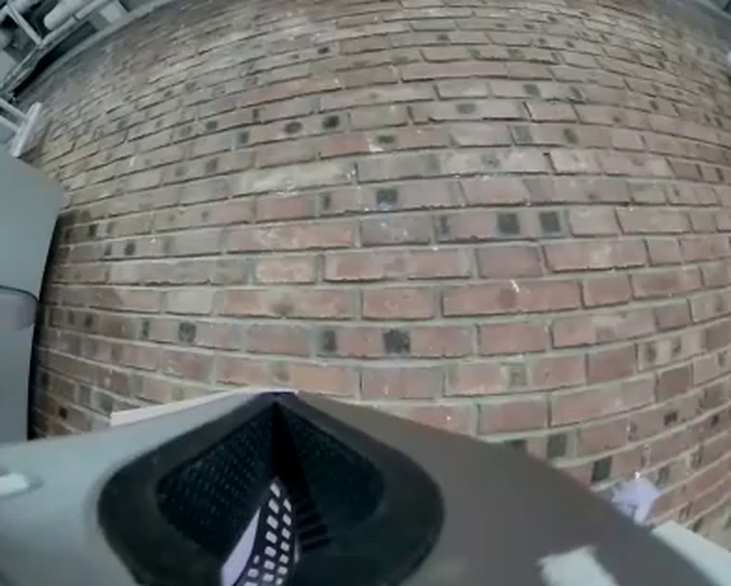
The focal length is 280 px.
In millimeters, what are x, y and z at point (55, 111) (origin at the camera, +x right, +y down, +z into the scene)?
(-1320, -798, 575)

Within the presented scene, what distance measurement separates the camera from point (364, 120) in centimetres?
50.7

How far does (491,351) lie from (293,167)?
1.530 feet

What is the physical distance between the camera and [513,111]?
1.675 feet

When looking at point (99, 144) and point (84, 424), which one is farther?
point (99, 144)

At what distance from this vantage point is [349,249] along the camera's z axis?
46.9cm

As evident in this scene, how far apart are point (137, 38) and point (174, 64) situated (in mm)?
477

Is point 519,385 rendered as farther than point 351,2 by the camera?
No

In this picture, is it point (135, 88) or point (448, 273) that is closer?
point (448, 273)

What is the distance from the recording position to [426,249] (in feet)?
1.539

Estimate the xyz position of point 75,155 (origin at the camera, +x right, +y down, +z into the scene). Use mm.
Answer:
(-918, -437, 523)

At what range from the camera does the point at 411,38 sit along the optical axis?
547 millimetres

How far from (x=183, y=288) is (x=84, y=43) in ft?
5.822

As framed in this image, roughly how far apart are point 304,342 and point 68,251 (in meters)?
0.705

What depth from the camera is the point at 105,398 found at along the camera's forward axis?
422 millimetres

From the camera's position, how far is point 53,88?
610 mm

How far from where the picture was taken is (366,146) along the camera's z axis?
1.634 feet

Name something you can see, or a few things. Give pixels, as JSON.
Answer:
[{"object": "mesh holder", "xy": [263, 553]}]
